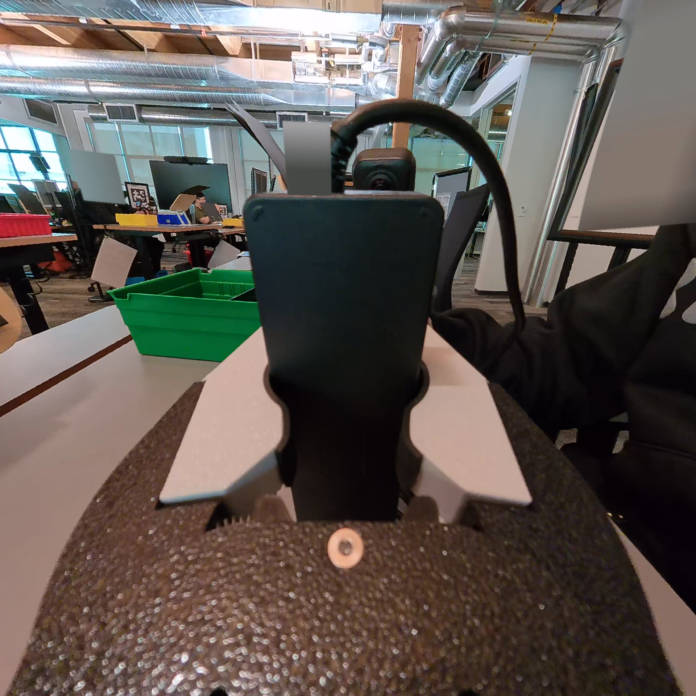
* **depth to the black USB hub seen at (342, 282):** 0.075m
* **depth to the point at (12, 383):** 0.377m
* **depth to the green bin seen at (181, 320):** 0.415m
* **depth to the grey table seen at (75, 376):** 0.395m
* **depth to the point at (477, 182):** 4.457m
* **depth to the point at (38, 85):** 4.777m
* **which nearer the point at (458, 319) or the point at (218, 418):** The point at (218, 418)
* **lens-to-point at (399, 321) distance:** 0.079m
